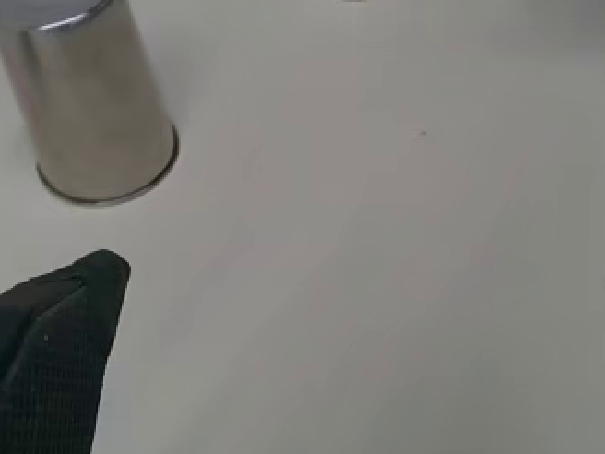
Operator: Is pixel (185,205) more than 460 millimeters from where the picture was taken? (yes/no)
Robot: No
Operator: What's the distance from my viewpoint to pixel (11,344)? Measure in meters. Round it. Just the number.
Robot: 0.07
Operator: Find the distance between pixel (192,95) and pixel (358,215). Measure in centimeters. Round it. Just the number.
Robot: 10
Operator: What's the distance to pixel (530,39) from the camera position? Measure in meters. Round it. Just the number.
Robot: 0.34
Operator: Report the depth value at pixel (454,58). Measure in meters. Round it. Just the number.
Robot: 0.33
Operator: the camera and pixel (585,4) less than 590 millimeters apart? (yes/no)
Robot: Yes
